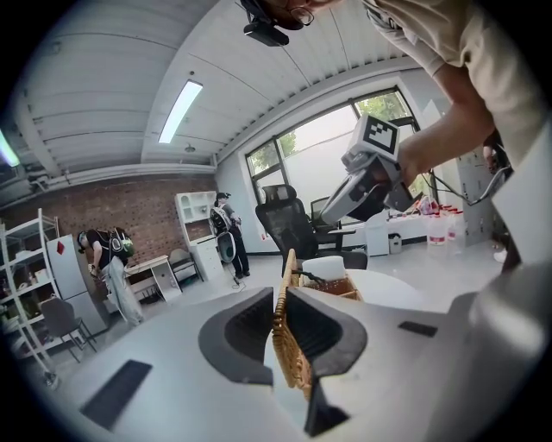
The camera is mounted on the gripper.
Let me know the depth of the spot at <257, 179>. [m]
3.112 metres, roughly.
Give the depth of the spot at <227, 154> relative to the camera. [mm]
I'd estimate 2945 millimetres.
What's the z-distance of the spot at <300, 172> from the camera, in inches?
Approximately 100.7 inches.
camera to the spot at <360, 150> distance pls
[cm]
The depth is 17.3 centimetres.
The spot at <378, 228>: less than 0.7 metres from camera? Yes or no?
no
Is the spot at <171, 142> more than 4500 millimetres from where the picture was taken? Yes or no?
no
